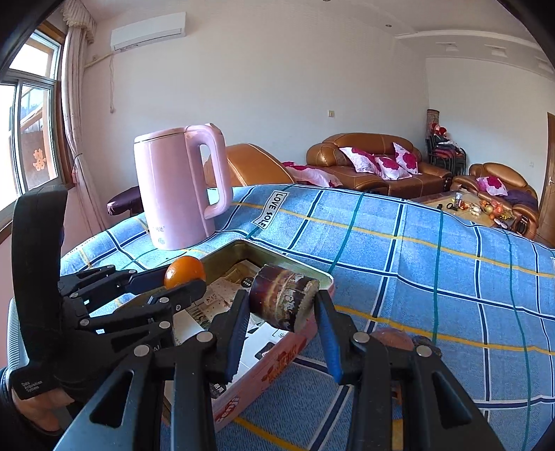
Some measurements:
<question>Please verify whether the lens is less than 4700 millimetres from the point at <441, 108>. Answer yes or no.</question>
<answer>Yes.</answer>
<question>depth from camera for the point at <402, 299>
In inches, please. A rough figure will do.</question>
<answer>9 inches.</answer>
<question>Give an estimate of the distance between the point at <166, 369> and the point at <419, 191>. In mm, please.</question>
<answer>2701 millimetres or so.</answer>
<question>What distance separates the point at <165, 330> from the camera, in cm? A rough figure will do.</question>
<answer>It's 10 centimetres away.</answer>
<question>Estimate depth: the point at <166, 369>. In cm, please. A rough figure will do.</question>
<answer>That's 6 centimetres.</answer>
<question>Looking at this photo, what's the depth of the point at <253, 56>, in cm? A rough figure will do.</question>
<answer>Estimated at 180 centimetres.</answer>
